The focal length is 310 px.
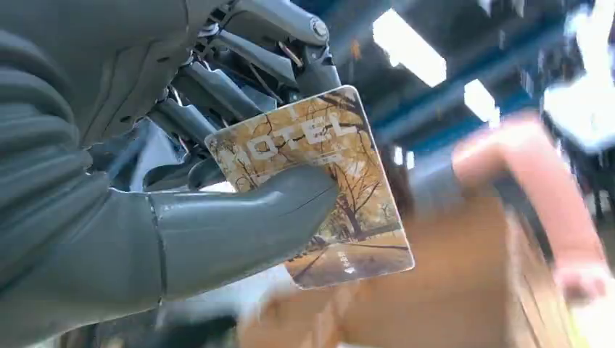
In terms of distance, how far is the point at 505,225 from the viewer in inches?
7.36

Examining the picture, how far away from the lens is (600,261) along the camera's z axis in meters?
0.403

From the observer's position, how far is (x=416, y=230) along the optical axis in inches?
9.33

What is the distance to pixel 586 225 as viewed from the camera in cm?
42.8

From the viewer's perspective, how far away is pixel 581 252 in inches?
16.27

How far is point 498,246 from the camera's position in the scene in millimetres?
178
